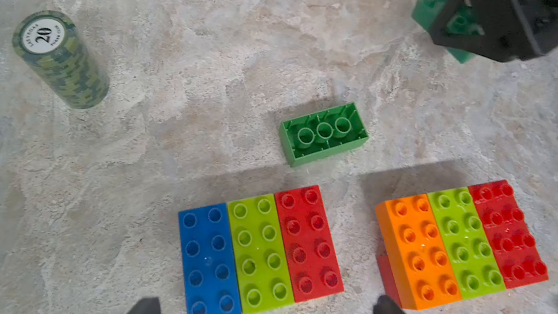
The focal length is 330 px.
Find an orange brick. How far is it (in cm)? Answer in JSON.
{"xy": [426, 285], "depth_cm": 20.2}
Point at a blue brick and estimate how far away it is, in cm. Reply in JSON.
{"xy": [211, 285], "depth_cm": 19.7}
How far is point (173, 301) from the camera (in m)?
0.225
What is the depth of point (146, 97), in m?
0.281
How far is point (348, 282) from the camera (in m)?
0.238
